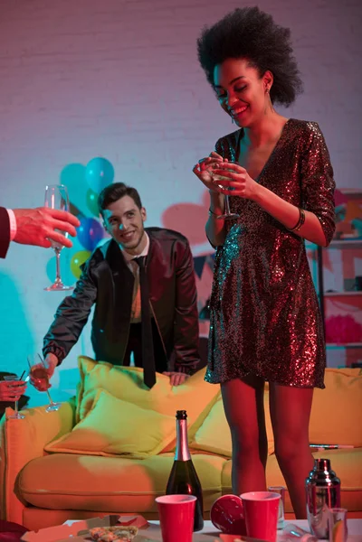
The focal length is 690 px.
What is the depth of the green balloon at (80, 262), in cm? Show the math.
Opposite edges: (87, 250), (73, 276)
Real span ~ 18.2 cm
Apparent span = sqrt((87 - 73)**2 + (276 - 250)**2) = 30 px
Distance from the camera = focal length * real span / apparent span = 690 * 18.2 / 30 = 418.6 cm
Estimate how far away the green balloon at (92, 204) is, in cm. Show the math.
Opposite edges: (92, 190), (94, 215)
Real span ~ 16.2 cm
Apparent span = sqrt((94 - 92)**2 + (215 - 190)**2) = 25 px
Distance from the camera = focal length * real span / apparent span = 690 * 16.2 / 25 = 447.1 cm
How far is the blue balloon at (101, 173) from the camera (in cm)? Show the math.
Opposite edges: (98, 157), (98, 194)
Real span ~ 23.7 cm
Apparent span = 194 - 157 = 37 px
Distance from the camera = focal length * real span / apparent span = 690 * 23.7 / 37 = 442.0 cm
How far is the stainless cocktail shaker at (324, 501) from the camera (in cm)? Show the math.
Opposite edges: (322, 458), (322, 538)
Real span ~ 16.0 cm
Apparent span = 538 - 458 = 80 px
Distance from the camera = focal length * real span / apparent span = 690 * 16.0 / 80 = 138.0 cm
